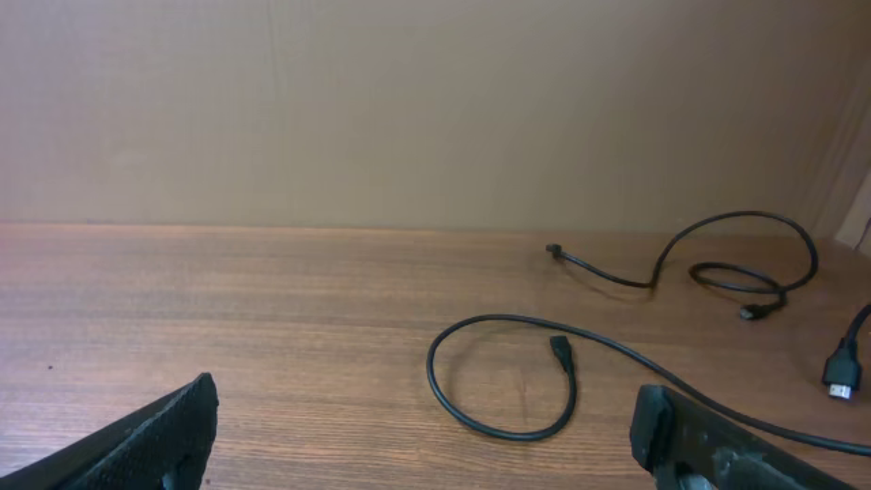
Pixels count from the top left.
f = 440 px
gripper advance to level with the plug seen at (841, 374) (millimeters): 208
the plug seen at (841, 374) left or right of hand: right
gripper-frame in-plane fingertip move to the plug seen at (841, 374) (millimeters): 330 right / 172 down
